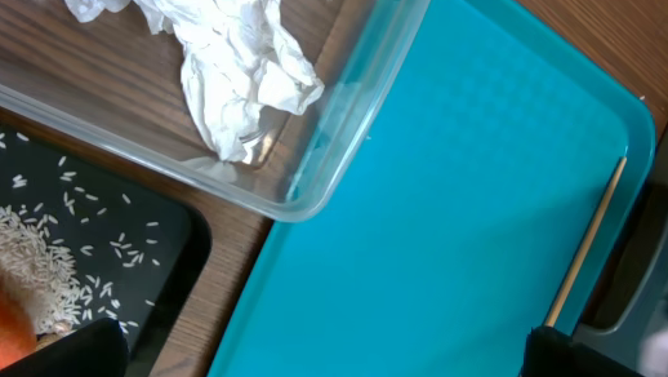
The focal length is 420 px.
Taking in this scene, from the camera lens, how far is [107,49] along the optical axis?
0.794 ft

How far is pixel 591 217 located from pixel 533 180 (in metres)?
0.08

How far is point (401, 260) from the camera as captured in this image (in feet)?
1.09

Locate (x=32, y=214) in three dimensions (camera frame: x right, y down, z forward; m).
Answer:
(-0.175, 0.015, 0.238)

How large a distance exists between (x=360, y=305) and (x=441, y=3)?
0.770ft

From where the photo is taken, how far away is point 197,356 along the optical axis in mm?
288

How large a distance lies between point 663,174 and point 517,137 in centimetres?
16.8

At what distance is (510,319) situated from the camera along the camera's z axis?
37.9cm

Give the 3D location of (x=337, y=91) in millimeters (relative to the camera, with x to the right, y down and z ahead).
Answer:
(2, -61, 266)

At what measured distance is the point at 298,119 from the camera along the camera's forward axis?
0.28m

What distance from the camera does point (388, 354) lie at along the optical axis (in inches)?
13.40

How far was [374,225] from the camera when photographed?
318 mm

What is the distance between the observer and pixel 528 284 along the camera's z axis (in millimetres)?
379

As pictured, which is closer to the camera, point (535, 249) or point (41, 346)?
point (41, 346)

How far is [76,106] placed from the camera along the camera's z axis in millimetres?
237

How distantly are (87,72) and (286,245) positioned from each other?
0.16m

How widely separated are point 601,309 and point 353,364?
25.3 centimetres

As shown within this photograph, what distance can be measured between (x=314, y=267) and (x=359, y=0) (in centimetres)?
19.1

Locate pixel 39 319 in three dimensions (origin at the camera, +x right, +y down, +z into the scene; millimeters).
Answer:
(-178, 79, 246)

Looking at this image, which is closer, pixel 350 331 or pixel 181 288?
pixel 181 288

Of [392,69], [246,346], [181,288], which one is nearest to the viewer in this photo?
[392,69]

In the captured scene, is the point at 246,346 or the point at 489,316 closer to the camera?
the point at 246,346

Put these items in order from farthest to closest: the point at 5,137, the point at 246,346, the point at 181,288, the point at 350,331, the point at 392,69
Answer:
1. the point at 350,331
2. the point at 246,346
3. the point at 181,288
4. the point at 5,137
5. the point at 392,69
